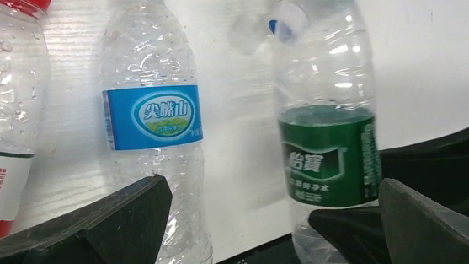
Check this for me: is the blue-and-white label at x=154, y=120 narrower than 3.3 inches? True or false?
True

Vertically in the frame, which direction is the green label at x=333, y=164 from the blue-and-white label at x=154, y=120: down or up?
Down

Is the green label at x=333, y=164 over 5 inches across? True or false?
False

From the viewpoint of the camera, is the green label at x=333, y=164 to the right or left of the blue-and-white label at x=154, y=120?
Right

